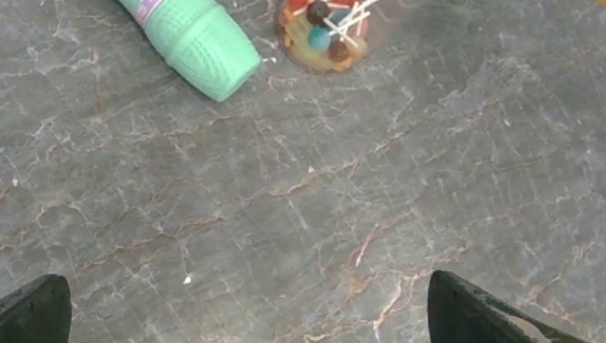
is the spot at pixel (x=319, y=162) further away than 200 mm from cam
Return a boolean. true
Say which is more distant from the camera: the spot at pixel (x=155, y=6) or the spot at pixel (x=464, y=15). Between the spot at pixel (x=155, y=6) and the spot at pixel (x=464, y=15), the greater distance from the camera belongs to the spot at pixel (x=464, y=15).
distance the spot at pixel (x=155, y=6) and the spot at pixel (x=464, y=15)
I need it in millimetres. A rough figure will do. The distance separating the spot at pixel (x=155, y=6) and the spot at pixel (x=464, y=15) is roughly 248 mm.
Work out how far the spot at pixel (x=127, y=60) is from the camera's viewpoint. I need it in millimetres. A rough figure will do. From the look of it, the spot at pixel (x=127, y=60) is 361 mm from the camera.
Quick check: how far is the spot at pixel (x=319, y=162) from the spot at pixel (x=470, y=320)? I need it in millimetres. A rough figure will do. The direct distance between the spot at pixel (x=319, y=162) and the spot at pixel (x=470, y=320) works out to 280 mm.
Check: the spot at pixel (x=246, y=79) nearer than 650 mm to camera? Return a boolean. true
